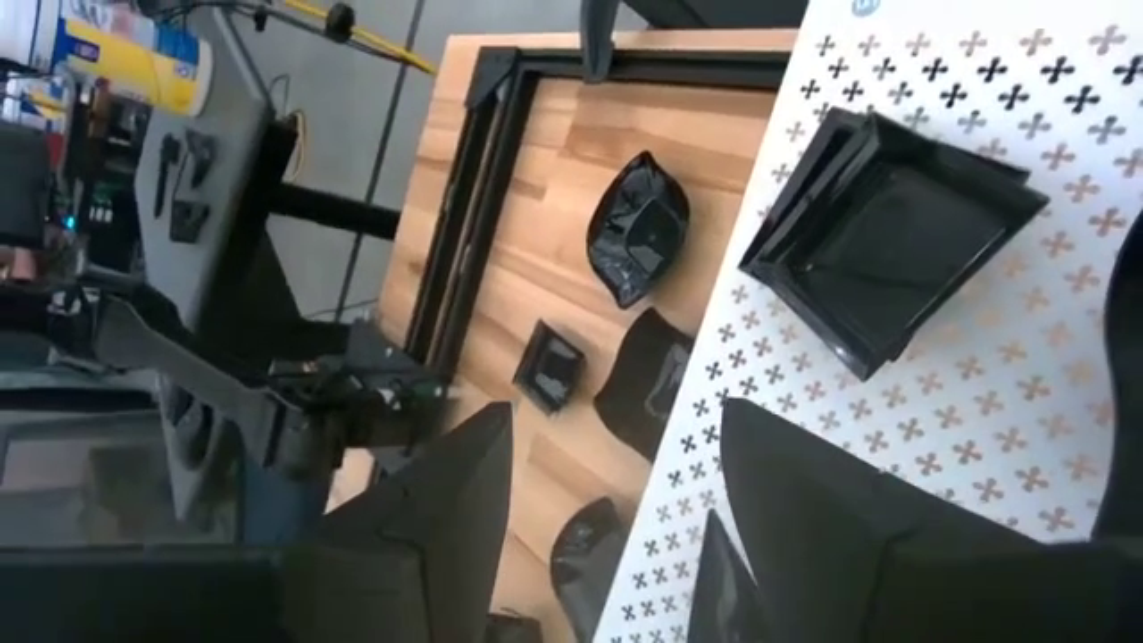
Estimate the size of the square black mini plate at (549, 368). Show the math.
Physical size ~ 5.9 cm
Edge pixels: (535, 402), (563, 338)
Apparent size = sqrt((563 - 535)**2 + (402 - 338)**2) = 70 px
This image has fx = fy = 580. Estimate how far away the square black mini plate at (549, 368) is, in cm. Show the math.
Depth = focal length * physical size / apparent size = 580 * 5.9 / 70 = 48.9 cm
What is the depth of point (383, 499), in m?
0.07
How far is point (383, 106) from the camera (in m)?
2.59
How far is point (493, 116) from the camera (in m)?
0.56
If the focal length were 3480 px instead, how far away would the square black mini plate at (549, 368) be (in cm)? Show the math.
Depth = focal length * physical size / apparent size = 3480 * 5.9 / 70 = 293.3 cm
